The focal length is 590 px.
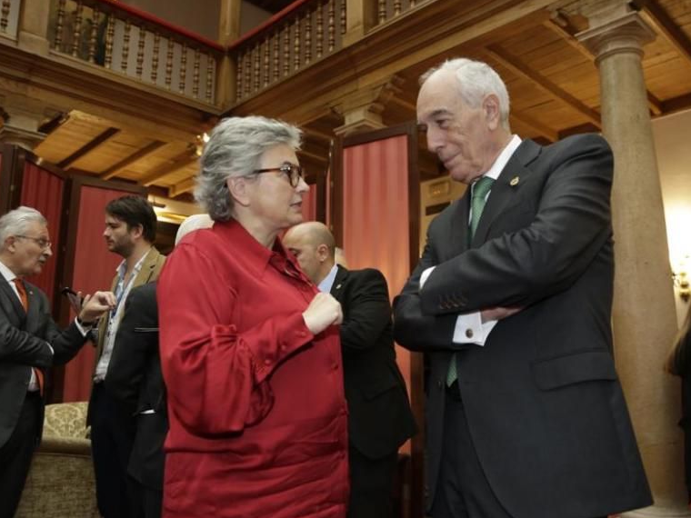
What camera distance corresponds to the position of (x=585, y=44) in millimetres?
4864

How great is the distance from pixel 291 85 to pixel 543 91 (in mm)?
3140

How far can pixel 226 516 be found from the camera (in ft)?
3.60

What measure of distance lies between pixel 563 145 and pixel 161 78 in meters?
8.29

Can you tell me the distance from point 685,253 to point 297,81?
16.9 ft

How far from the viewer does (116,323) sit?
2798 mm

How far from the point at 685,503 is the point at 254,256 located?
3.89m

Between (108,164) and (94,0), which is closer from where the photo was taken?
(94,0)

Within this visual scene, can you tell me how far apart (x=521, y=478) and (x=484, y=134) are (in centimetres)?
78

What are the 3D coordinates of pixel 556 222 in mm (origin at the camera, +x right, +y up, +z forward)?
(417, 73, 1172)

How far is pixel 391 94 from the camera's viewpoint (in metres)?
6.67

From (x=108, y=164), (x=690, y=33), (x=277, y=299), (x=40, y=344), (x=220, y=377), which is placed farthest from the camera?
(x=108, y=164)

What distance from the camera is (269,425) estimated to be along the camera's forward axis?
1140mm

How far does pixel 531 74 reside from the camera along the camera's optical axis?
269 inches

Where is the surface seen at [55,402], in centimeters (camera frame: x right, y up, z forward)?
(-274, -135, 553)

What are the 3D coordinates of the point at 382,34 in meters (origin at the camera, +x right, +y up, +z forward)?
(0.40, 2.46, 6.45)

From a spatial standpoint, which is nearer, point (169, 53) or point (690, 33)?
point (690, 33)

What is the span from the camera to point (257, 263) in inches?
50.8

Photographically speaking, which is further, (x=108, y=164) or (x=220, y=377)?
(x=108, y=164)

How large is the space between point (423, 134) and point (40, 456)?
6.08 m

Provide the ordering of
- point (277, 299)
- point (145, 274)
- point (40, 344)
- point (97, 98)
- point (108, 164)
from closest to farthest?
point (277, 299)
point (40, 344)
point (145, 274)
point (97, 98)
point (108, 164)

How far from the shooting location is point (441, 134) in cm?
146

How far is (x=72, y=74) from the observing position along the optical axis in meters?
7.21
